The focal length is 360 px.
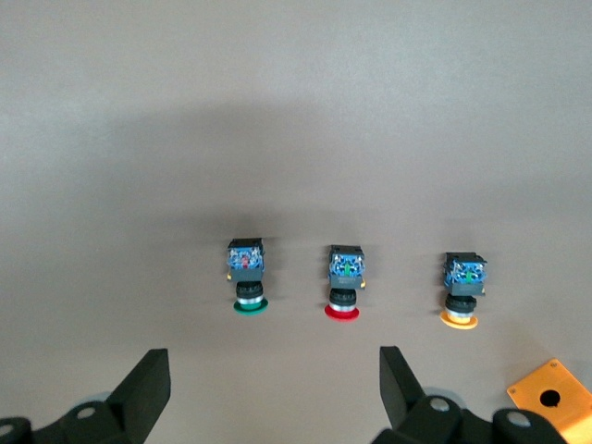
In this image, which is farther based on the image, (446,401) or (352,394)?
(352,394)

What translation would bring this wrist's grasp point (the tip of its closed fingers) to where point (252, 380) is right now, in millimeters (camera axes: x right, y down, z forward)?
(-46, 139, 287)

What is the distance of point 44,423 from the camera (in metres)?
0.481

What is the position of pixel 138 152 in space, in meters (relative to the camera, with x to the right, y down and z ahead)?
(-0.164, -0.073, 0.365)

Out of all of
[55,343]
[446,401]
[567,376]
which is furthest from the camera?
[55,343]

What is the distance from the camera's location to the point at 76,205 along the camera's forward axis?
15.15 inches

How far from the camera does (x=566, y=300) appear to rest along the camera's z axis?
15.92 inches

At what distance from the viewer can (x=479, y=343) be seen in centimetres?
42.6

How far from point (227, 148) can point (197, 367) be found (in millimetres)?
276

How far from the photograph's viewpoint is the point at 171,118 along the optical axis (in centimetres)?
35.4

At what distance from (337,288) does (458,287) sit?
0.126 m

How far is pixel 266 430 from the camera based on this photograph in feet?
1.564

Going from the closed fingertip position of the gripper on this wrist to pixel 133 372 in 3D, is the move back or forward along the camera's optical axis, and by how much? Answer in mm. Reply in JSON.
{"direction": "back", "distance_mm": 38}

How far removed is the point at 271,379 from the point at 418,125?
0.345m

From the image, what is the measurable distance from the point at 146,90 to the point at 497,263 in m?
0.409

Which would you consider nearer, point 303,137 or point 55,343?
point 303,137

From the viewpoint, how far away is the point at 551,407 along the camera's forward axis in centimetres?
39.5

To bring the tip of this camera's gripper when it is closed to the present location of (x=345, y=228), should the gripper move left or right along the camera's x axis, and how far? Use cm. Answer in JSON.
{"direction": "right", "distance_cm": 6.2}

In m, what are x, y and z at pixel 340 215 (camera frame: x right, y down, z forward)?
(0.045, -0.009, 0.380)

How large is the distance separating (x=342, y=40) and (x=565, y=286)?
361mm

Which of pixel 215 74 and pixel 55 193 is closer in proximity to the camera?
pixel 215 74

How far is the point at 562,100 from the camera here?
1.107 ft

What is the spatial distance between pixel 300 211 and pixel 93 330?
0.967 ft

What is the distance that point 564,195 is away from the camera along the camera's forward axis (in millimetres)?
366

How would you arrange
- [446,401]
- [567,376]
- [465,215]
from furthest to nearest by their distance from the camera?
[567,376], [465,215], [446,401]

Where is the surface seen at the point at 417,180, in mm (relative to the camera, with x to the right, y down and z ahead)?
(122, -44, 366)

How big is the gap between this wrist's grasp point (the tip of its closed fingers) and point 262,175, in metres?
0.234
